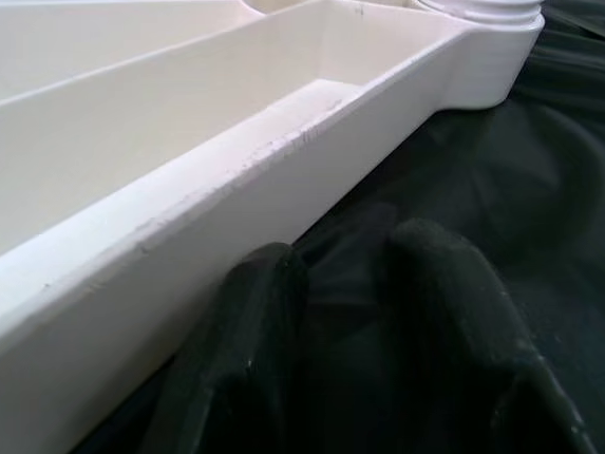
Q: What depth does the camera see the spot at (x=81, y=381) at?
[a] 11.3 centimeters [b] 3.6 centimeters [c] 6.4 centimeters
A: [c]
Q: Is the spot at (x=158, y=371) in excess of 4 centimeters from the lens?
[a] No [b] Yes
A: [b]
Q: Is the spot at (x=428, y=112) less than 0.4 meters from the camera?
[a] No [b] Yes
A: [b]
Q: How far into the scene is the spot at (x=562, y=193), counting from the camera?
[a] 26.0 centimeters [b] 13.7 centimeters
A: [b]
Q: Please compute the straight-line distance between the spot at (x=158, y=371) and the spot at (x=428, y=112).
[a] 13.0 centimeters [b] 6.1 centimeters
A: [a]
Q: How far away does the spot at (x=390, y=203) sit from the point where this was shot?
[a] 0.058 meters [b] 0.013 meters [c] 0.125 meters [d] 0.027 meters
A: [c]
